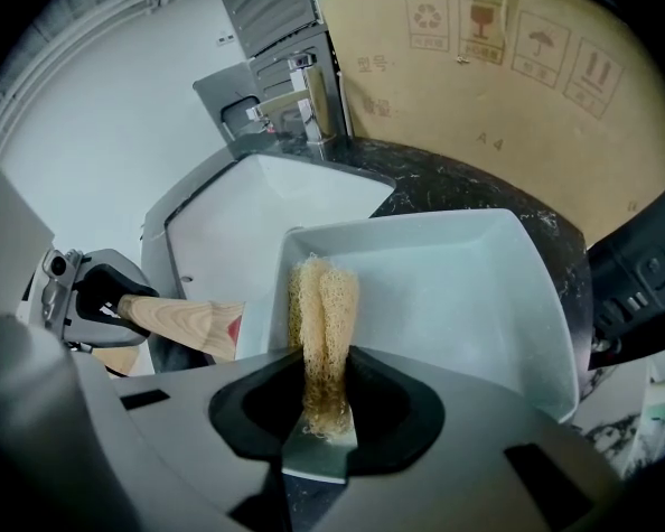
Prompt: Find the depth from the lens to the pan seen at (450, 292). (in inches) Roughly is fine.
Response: Around 5 in

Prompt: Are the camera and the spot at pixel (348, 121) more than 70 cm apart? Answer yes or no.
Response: No

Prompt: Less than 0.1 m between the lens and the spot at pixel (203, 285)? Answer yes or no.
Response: No

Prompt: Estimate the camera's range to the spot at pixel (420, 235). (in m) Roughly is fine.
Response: Around 0.13 m

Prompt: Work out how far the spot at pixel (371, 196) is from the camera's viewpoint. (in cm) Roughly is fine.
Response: Around 24 cm

